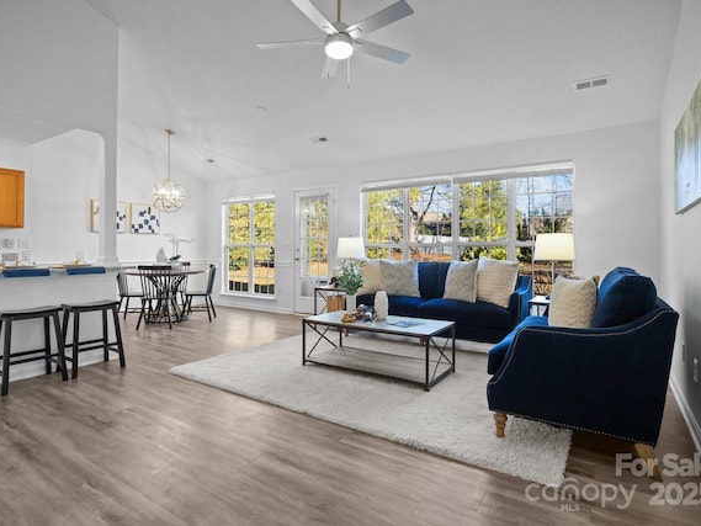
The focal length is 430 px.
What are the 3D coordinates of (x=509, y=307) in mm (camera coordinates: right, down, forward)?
(1643, 458, 4429)

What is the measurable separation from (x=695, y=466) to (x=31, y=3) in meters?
5.85

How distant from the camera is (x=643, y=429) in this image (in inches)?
82.5

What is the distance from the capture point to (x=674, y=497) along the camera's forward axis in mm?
1939

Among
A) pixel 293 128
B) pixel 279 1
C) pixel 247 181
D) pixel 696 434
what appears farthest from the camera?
pixel 247 181

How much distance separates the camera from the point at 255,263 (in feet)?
26.9

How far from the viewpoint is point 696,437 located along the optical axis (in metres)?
2.42

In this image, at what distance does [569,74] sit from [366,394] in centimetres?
340

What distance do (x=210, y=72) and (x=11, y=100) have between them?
1909 mm

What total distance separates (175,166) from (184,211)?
851 millimetres

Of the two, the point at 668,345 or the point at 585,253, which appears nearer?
the point at 668,345

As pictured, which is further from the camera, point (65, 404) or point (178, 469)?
point (65, 404)

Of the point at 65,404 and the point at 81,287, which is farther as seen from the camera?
the point at 81,287

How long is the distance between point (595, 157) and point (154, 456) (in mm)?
5142

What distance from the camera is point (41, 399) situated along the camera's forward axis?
10.3ft

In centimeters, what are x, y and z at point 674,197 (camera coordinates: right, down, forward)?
(261, -53, 346)

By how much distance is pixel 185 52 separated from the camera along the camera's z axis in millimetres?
4516

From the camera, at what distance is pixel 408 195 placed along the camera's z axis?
20.8 ft

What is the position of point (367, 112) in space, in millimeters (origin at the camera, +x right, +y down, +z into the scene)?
(209, -1824, 5192)

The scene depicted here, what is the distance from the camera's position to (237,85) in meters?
4.99

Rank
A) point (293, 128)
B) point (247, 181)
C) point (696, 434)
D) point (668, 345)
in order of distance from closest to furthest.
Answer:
1. point (668, 345)
2. point (696, 434)
3. point (293, 128)
4. point (247, 181)

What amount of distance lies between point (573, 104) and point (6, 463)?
5.35 m

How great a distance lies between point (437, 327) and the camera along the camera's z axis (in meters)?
3.58
